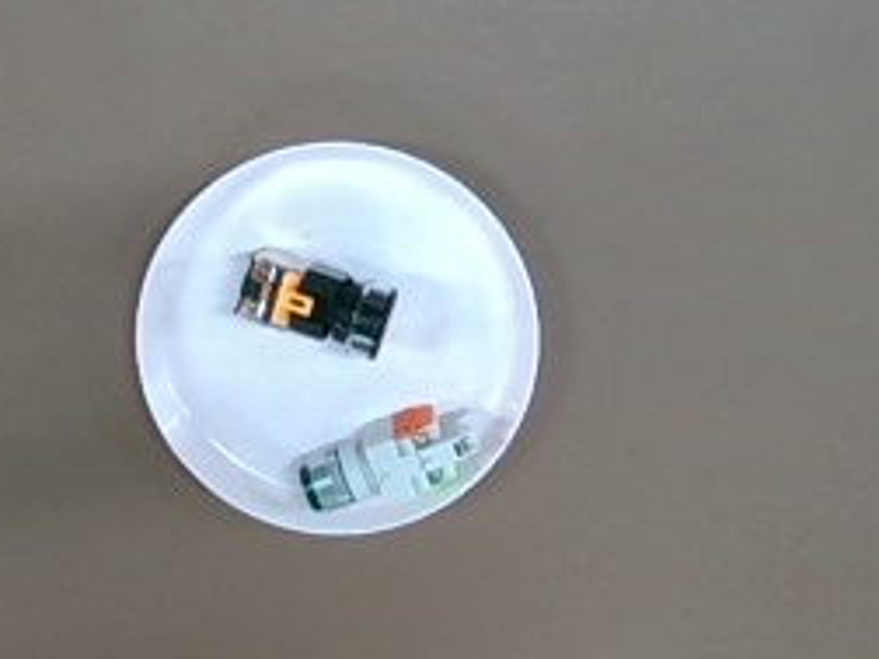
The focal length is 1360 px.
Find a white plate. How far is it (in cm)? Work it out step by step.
Pixel: (249, 395)
Opposite edges: (137, 339), (538, 339)
Apparent size = 538 − 137 = 401 px
Actual size ≈ 18.5 cm
Depth = focal length × actual size / apparent size = 1360 × 18.5 / 401 = 62.7 cm
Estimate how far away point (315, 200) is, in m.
0.62
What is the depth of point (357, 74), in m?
0.61
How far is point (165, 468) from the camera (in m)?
0.65
